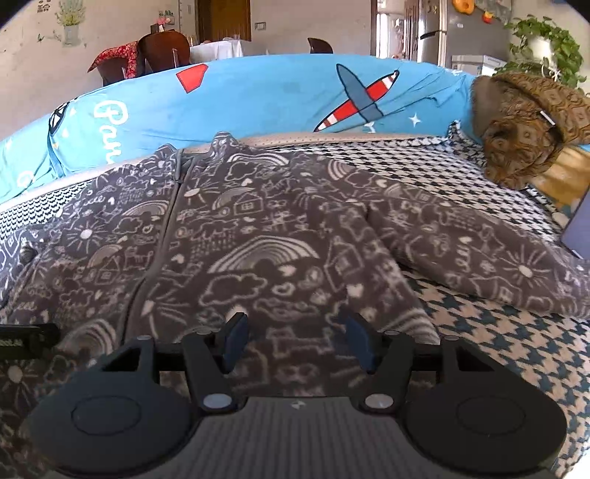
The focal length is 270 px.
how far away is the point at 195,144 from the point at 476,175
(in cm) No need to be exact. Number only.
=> 46
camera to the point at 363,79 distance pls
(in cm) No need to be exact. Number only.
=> 41
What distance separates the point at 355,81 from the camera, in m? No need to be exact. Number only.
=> 0.41
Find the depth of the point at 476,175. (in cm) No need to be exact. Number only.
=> 33
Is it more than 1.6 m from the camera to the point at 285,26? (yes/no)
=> Yes
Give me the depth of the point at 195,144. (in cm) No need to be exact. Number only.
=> 43
